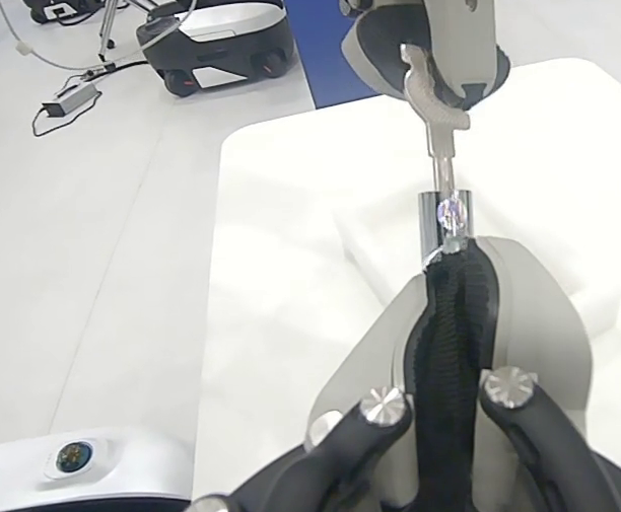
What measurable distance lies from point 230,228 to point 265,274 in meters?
0.099

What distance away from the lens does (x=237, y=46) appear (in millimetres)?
2372

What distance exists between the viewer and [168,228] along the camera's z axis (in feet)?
5.998

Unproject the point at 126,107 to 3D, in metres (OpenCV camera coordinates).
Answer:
(-0.883, -0.727, 2.644)

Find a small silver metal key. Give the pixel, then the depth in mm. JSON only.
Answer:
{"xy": [441, 131], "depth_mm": 149}

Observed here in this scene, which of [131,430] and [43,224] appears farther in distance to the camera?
[43,224]

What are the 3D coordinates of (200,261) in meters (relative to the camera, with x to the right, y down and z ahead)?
(-0.336, 0.017, 1.658)

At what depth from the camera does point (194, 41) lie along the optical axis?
231.7cm

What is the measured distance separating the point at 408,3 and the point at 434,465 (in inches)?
5.41

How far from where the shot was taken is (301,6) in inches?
58.10

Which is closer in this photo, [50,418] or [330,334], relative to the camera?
[330,334]

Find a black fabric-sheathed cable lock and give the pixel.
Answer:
[455,351]

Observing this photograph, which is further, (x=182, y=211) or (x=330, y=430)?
(x=182, y=211)

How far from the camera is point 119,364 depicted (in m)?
1.426

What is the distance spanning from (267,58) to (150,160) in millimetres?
750

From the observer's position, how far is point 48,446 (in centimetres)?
84.6

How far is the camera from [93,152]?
236.9 centimetres

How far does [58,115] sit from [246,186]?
7.991ft

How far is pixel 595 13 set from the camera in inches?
98.85
